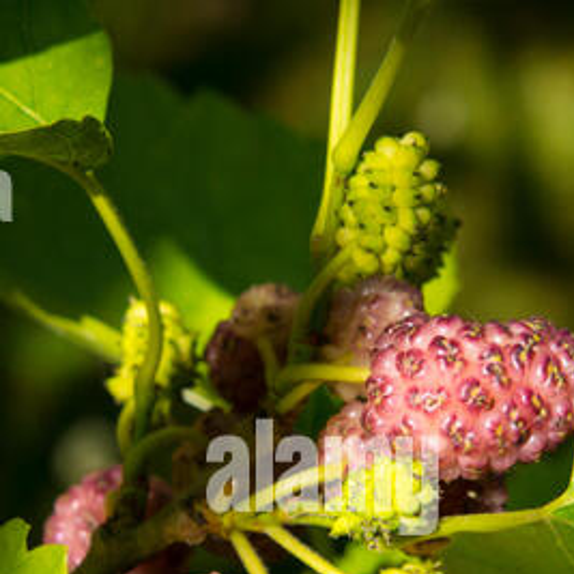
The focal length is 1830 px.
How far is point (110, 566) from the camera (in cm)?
20.0
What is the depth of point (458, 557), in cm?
17.9
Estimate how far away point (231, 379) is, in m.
0.214
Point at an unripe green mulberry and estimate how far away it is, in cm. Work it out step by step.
Position in the image: (394, 213)
Edge pixels: (388, 274), (407, 134)
Span in pixels = sqrt((407 - 388)^2 + (274 - 134)^2) = 141 px
Real span ≈ 1.4 cm
Depth = focal length * real span / span in pixels = 1830 * 1.4 / 141 = 18.2 cm
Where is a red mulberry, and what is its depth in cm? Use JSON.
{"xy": [478, 390], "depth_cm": 17.2}
